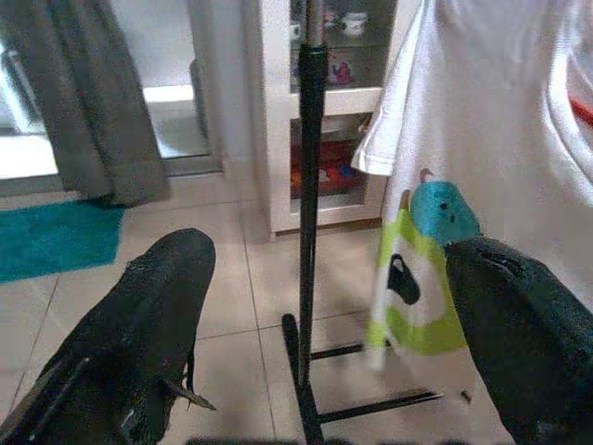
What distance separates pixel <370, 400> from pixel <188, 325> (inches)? About 33.5 in.
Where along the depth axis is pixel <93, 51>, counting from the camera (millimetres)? About 931 mm.
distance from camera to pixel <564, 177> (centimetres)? About 27.8 cm.
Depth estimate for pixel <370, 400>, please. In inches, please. About 32.5 in.
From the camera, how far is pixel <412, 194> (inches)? About 18.0 in.
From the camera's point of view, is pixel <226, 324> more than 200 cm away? Nope.
